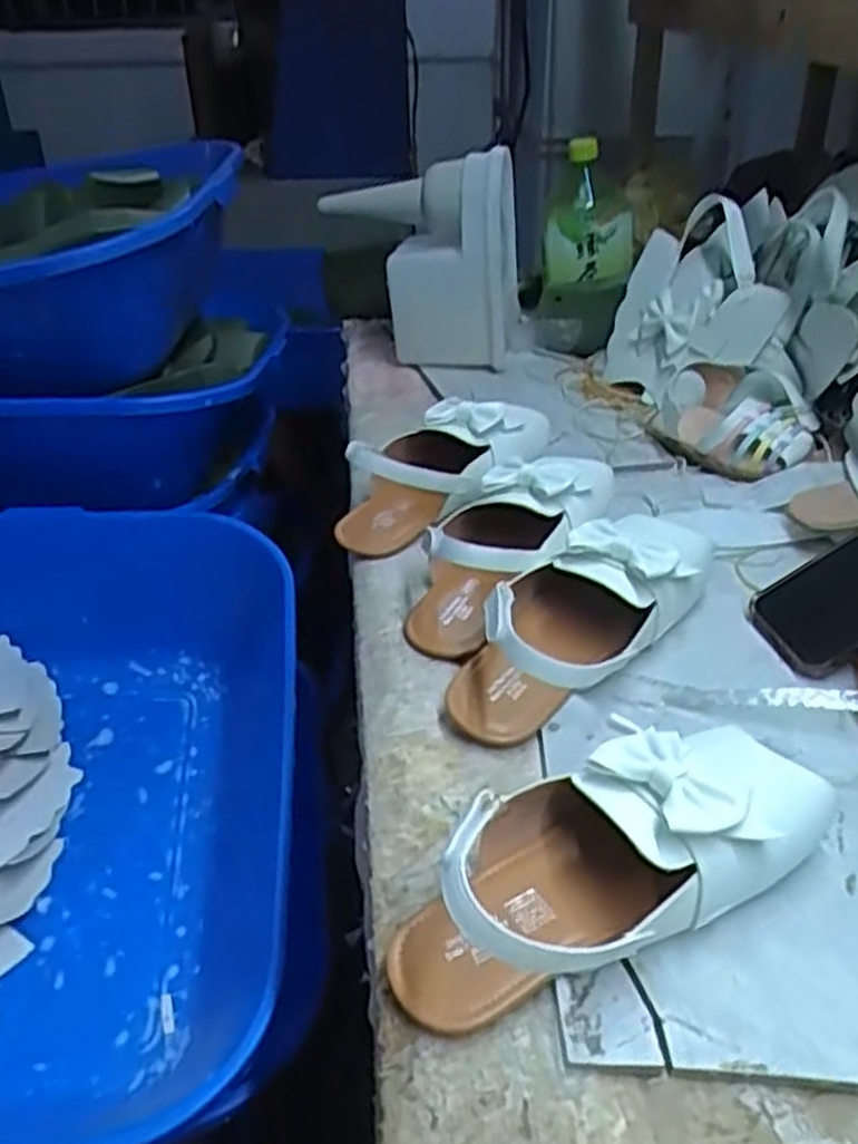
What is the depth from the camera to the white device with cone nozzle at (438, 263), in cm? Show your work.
Edges: (496, 146), (496, 369)
True size across the view ≈ 23.4 cm
Size in the image = 369 − 146 = 223 px
Focal length ≈ 890 px
Depth = focal length × true size ÷ size in the image = 890 × 23.4 ÷ 223 = 93.4 cm
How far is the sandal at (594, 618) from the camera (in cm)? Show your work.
Edges: (449, 724), (700, 534)
True size across the view ≈ 18.8 cm
Size in the image = √((700 − 449)² + (724 − 534)²) = 315 px
Depth = focal length × true size ÷ size in the image = 890 × 18.8 ÷ 315 = 53.1 cm
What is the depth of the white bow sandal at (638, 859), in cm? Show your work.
Edges: (396, 1002), (825, 779)
True size across the view ≈ 20.9 cm
Size in the image = √((825 − 396)² + (1002 − 779)²) = 483 px
Depth = focal length × true size ÷ size in the image = 890 × 20.9 ÷ 483 = 38.5 cm
